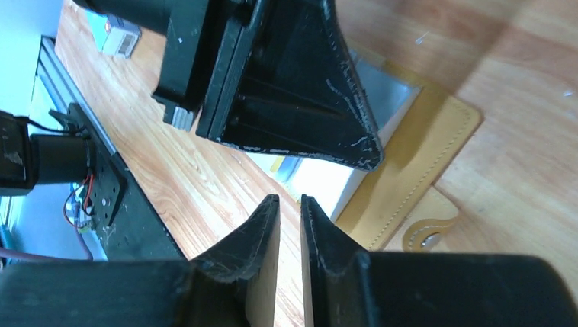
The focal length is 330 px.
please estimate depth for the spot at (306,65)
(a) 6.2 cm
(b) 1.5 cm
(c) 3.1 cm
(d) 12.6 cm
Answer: (d) 12.6 cm
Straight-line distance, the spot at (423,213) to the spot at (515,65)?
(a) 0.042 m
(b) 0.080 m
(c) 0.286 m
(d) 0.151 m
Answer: (b) 0.080 m
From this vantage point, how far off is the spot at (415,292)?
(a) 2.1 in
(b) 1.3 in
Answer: (b) 1.3 in
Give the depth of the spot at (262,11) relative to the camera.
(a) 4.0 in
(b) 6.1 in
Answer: (a) 4.0 in
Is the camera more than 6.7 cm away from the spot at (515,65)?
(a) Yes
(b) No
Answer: (a) Yes
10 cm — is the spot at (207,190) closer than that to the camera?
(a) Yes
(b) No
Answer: (b) No
